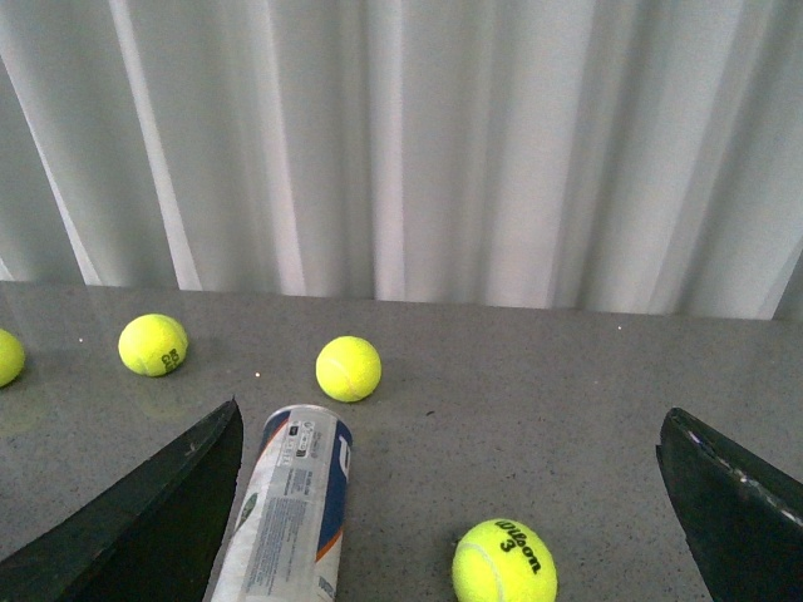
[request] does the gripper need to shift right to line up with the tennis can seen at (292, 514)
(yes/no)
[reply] no
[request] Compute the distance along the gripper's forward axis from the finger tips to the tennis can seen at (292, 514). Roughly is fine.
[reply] 0.14 meters
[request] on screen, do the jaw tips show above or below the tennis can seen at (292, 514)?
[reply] above
